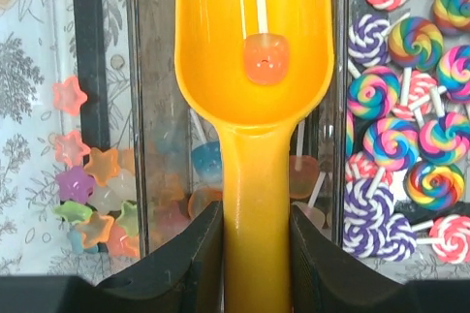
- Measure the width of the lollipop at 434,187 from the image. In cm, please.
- Approximately 2.9 centimetres.
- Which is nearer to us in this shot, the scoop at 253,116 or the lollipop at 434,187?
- The scoop is closest.
